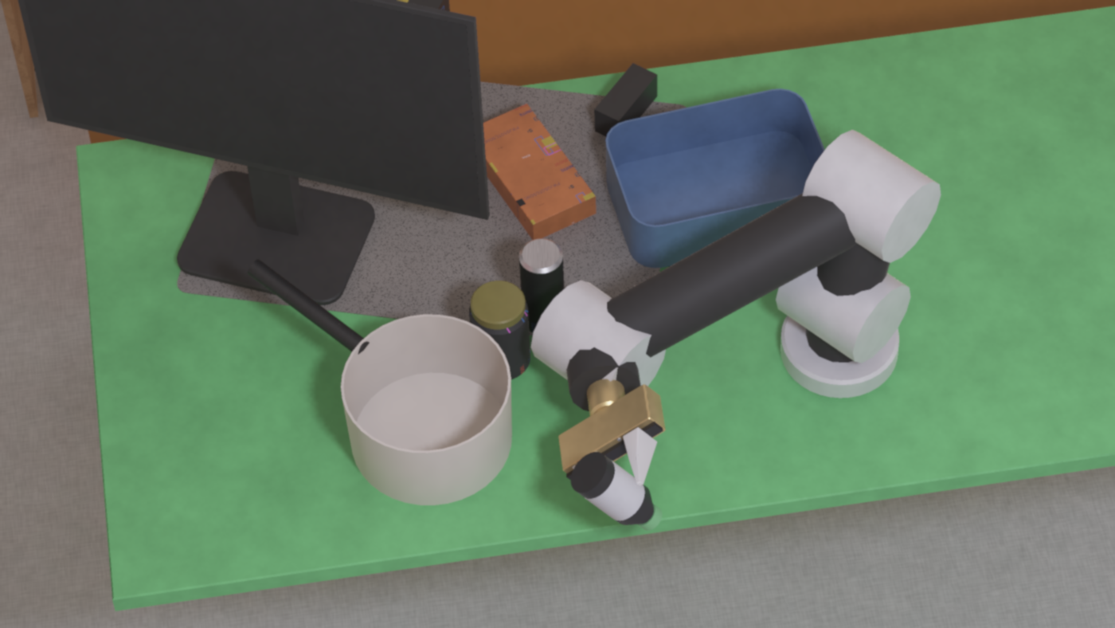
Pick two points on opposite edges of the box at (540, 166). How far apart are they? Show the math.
Actual size ≈ 9.9 cm
Edges: (501, 196), (562, 151)
Size in the image = √((562 - 501)² + (196 - 151)²) = 76 px
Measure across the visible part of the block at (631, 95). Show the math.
Actual size ≈ 10.5 cm
Edges: (600, 133), (651, 72)
Size in the image = √((651 - 600)² + (133 - 72)²) = 80 px
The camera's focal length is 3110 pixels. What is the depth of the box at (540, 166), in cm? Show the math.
Depth = focal length × actual size / size in the image = 3110 × 9.9 / 76 = 405.1 cm
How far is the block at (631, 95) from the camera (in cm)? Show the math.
Depth = focal length × actual size / size in the image = 3110 × 10.5 / 80 = 408.2 cm
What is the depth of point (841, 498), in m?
3.694
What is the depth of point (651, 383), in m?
3.788
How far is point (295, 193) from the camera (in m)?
3.871
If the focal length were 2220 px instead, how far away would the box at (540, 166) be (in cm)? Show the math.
Depth = focal length × actual size / size in the image = 2220 × 9.9 / 76 = 289.2 cm
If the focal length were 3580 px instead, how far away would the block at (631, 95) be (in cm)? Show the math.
Depth = focal length × actual size / size in the image = 3580 × 10.5 / 80 = 469.9 cm
